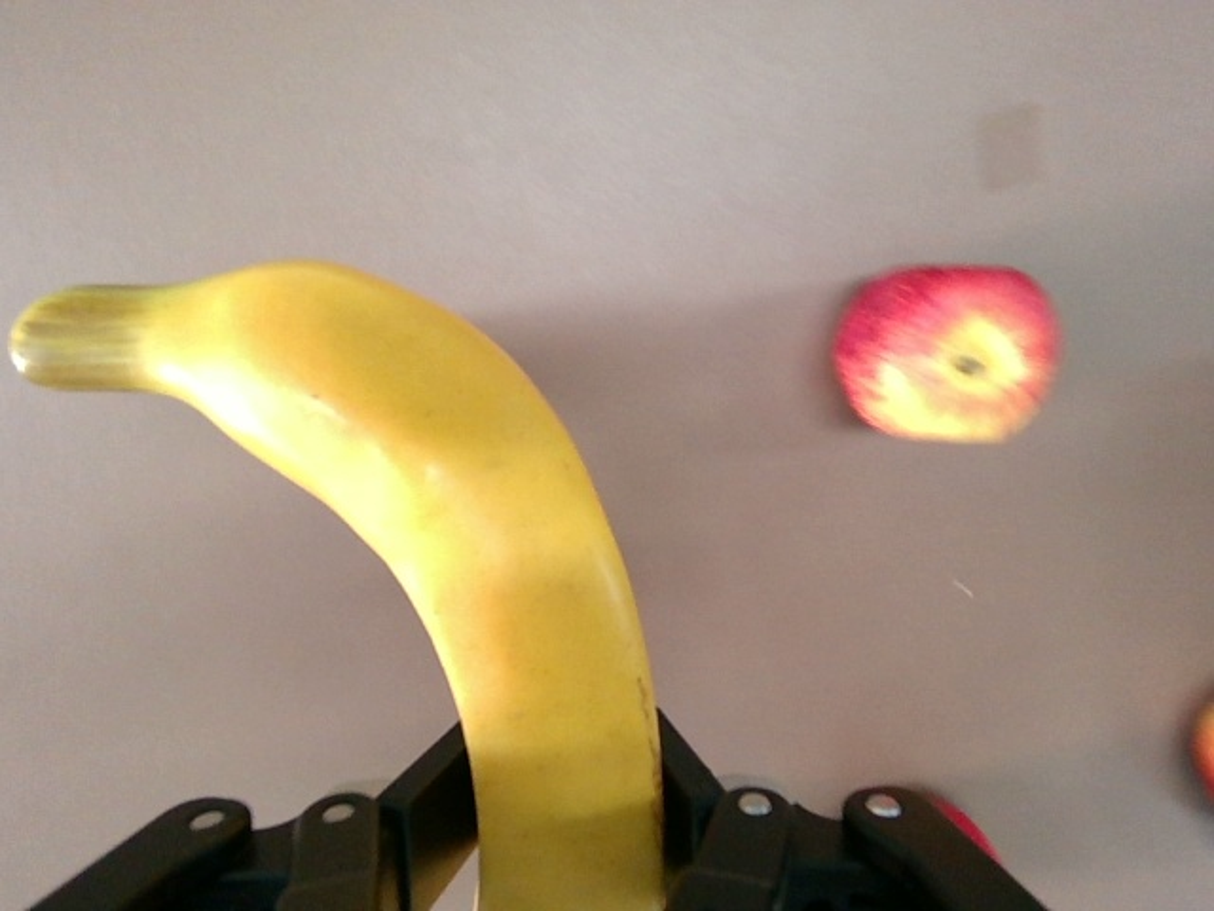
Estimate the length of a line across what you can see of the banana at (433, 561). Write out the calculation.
Real size ≈ 11.7 cm
Edge pixels: (195, 281), (661, 828)
Apparent size = sqrt((661 - 195)^2 + (828 - 281)^2) = 719 px
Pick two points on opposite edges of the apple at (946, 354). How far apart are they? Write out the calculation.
Real size ≈ 5.9 cm
Edge pixels: (946, 266), (946, 439)
Apparent size = 439 - 266 = 173 px
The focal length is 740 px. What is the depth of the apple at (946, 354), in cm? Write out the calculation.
Distance = focal length * real size / apparent size = 740 * 5.9 / 173 = 25.2 cm
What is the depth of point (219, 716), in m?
0.345
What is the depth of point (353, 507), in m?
0.111
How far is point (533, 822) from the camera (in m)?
0.115
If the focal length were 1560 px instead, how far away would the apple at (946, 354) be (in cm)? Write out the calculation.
Distance = focal length * real size / apparent size = 1560 * 5.9 / 173 = 53.2 cm
